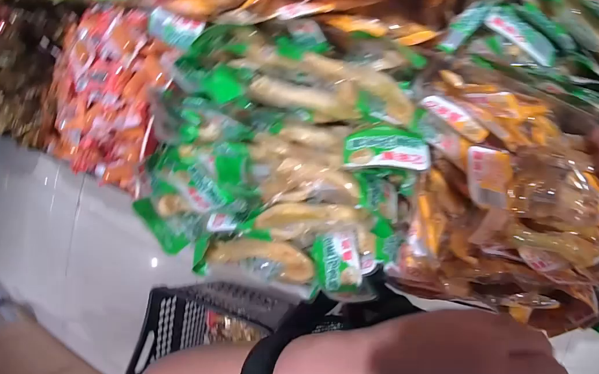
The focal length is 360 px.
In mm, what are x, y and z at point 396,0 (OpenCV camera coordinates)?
(93, -199, 331)

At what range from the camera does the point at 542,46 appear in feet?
0.834

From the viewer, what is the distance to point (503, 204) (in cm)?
31.1

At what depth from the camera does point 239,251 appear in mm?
357

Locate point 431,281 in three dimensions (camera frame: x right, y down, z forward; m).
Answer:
(0.135, 0.100, 0.344)

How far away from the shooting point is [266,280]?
1.164 ft

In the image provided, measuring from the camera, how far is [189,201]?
0.366 m

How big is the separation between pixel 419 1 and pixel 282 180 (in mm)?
232

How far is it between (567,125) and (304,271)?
361 mm

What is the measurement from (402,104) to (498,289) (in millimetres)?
255

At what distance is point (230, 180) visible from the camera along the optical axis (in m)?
0.335

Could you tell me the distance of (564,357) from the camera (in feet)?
3.581

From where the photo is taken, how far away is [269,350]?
7.63 inches

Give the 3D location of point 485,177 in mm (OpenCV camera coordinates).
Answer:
(185, -11, 322)

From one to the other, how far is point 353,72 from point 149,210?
0.810 ft

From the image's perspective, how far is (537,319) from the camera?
33.2 centimetres
